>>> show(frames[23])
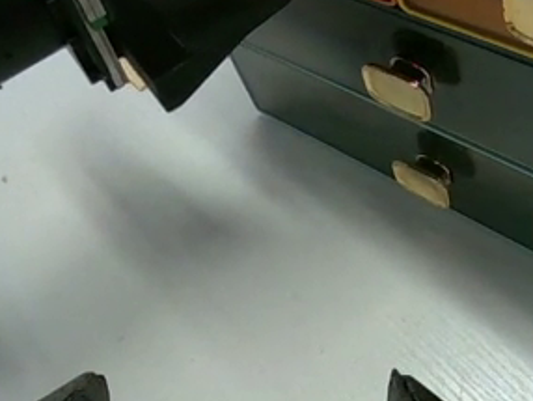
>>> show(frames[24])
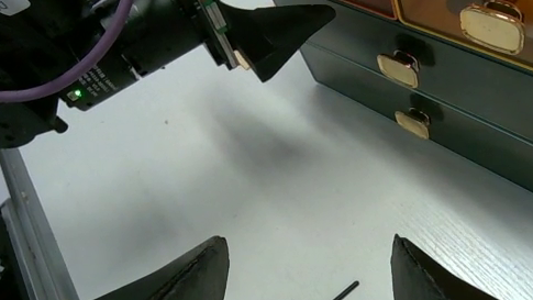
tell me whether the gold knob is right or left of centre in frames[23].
right

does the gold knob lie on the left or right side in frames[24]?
right

